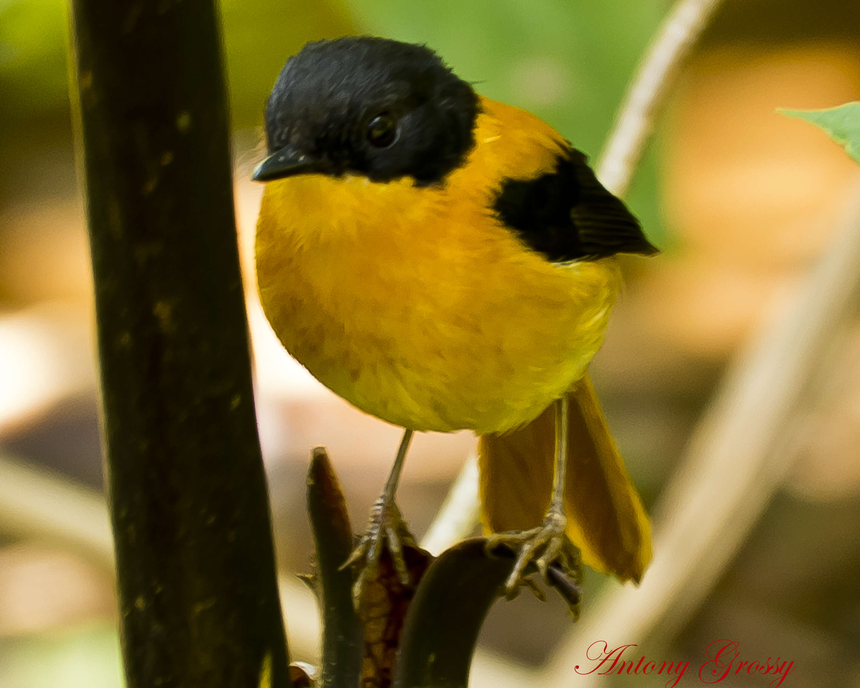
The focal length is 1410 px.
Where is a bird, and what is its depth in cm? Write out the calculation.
Location: (451, 290)
Edge pixels: (326, 40), (618, 578)
Apparent size = √((618 - 326)² + (578 - 40)²) = 612 px
Actual size ≈ 7.2 cm
Distance = focal length × actual size / apparent size = 1410 × 7.2 / 612 = 16.6 cm
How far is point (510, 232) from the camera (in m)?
0.17
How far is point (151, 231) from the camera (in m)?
0.12
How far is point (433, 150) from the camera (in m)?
0.17
